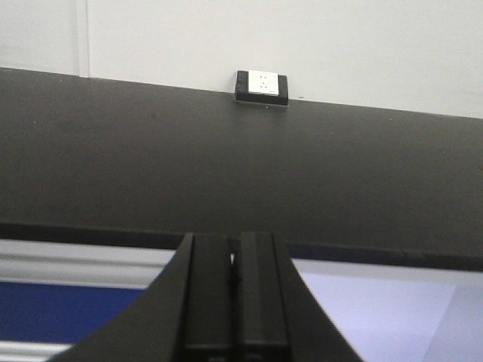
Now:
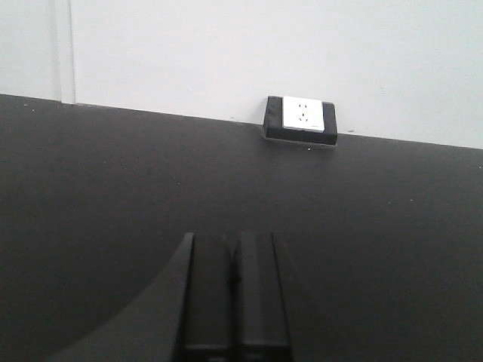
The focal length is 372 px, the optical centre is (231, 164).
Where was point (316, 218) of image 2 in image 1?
[265, 139]
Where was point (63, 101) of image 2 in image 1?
[81, 75]
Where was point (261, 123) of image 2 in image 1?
[233, 91]
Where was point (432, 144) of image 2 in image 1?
[361, 106]
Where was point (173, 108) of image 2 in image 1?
[165, 81]
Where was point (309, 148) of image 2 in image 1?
[267, 107]
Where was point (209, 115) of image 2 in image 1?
[193, 85]
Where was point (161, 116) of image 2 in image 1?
[156, 86]
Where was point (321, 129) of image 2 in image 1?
[277, 93]
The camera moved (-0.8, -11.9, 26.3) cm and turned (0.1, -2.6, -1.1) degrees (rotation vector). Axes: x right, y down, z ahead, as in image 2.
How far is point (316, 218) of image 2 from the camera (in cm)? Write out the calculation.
In image 1: (265, 139)
Lens distortion: small
Corrected for the turn = (265, 139) rotated by (-0.1, 2.6, 1.1) degrees = (283, 140)
Shift in y = 140 - 218 = -78 px
Pixels from centre = 140 - 164 = -24 px
Depth = (focal length · move down - pixels from centre · move ahead) / shift = (372 · (-11.9) - (-24) · 26.3) / (-78) = (-4426.8 - (-631.2)) / (-78) = -3795.6 / (-78) = 48.7 cm
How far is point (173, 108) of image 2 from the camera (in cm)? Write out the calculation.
In image 1: (165, 81)
Lens distortion: small
Corrected for the turn = (165, 81) rotated by (-0.1, 2.6, 1.1) degrees = (184, 81)
Shift in y = 81 - 108 = -27 px
Pixels from centre = 81 - 164 = -83 px
Depth = (focal length · move down - pixels from centre · move ahead) / shift = (372 · (-11.9) - (-83) · 26.3) / (-27) = (-4426.8 - (-2182.9)) / (-27) = -2243.9 / (-27) = 83.1 cm
